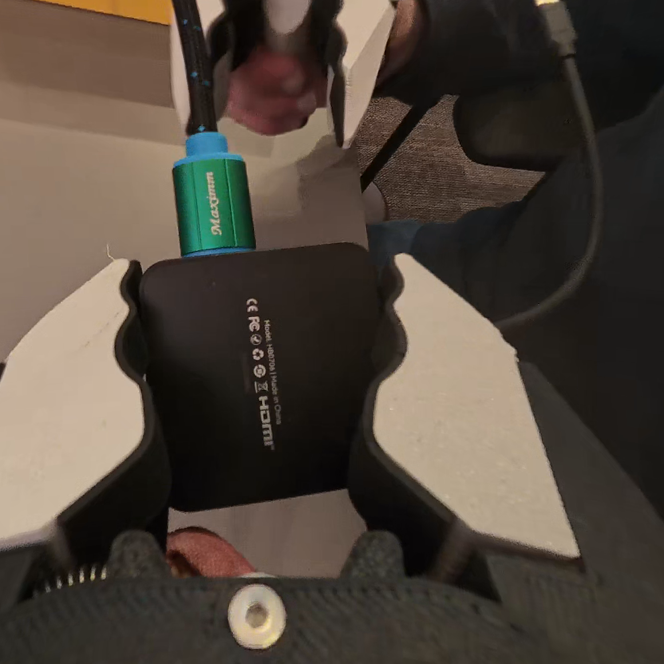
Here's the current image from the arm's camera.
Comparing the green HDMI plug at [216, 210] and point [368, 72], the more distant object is point [368, 72].
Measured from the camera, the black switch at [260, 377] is 4.4 inches away.
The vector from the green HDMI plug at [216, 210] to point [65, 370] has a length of 2.1 inches.
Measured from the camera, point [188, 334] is 4.2 inches away.
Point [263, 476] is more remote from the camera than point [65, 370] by 1.3 inches.
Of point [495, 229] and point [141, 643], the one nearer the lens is point [141, 643].
